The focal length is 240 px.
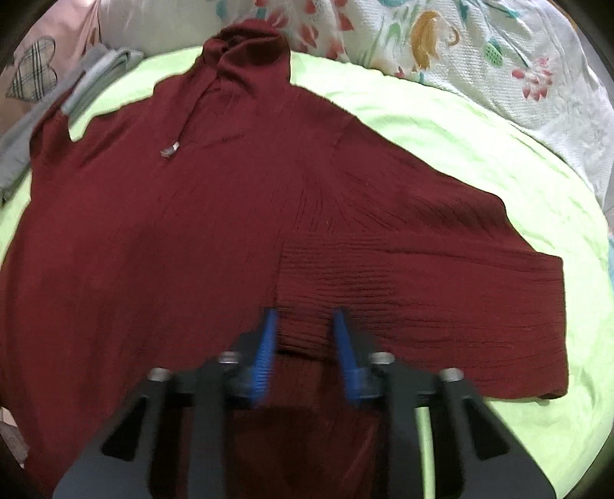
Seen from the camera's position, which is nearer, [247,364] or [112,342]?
[247,364]

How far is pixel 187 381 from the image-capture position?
0.065 m

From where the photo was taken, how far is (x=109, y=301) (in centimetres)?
11.8

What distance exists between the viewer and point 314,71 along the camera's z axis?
0.917ft

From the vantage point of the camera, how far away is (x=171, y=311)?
12.5 cm

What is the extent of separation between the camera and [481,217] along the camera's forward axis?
152mm

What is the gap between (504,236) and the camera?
0.149m

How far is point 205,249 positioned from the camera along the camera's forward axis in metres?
0.148

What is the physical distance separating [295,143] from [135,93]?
0.343 m

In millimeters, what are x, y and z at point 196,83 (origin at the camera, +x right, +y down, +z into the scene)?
(-150, -235, 240)

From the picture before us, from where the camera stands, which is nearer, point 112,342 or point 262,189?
point 112,342

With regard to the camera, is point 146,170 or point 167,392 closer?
point 167,392

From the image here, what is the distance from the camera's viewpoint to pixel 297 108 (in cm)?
22.1

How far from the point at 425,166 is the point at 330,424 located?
0.707 feet

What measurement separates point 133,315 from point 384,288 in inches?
6.12

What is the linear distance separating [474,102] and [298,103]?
1.100ft

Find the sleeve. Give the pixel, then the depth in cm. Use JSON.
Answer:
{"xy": [441, 284], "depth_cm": 12.4}

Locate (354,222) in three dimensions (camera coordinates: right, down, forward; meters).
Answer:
(0.035, -0.021, 0.161)
